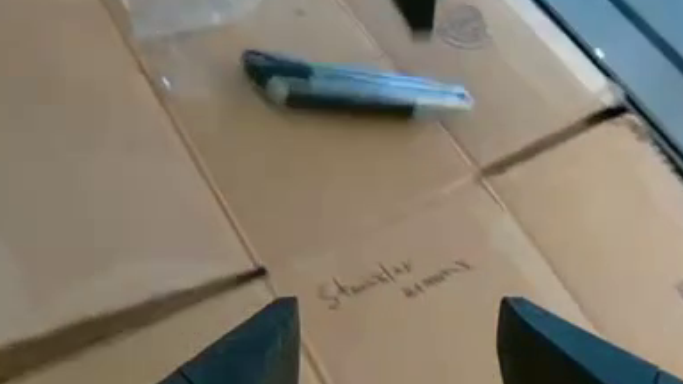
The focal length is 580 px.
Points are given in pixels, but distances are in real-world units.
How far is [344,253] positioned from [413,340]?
0.211 feet

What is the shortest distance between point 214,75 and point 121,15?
80 mm

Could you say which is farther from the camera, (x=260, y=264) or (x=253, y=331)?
(x=260, y=264)

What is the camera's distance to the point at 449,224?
0.363 metres

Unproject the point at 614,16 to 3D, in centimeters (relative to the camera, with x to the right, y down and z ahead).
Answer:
(96.3, -61.6, 203.0)

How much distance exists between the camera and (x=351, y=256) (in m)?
0.337

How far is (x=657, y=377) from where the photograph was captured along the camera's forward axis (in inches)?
2.78

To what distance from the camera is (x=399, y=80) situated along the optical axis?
0.399 meters

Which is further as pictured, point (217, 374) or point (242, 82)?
point (242, 82)

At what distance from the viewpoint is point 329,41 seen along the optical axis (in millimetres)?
441

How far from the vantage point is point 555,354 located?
0.080 meters

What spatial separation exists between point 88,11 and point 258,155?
0.162 m

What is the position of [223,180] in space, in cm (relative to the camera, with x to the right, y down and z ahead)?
(-7.2, -0.7, 35.1)

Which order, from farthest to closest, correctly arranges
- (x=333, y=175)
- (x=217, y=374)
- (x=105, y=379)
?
1. (x=333, y=175)
2. (x=105, y=379)
3. (x=217, y=374)

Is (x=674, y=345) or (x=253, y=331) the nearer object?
(x=253, y=331)

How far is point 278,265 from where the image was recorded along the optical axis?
32.6 cm

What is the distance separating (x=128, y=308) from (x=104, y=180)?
8.3cm

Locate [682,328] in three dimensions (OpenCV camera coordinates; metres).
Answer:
(0.217, 0.087, 0.355)

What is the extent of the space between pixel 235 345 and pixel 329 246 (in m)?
0.258

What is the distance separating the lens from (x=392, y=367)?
306 millimetres

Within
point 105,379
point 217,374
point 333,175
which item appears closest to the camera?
point 217,374

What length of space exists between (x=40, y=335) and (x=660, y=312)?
36.1 centimetres

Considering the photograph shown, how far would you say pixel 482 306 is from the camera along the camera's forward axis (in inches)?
13.18
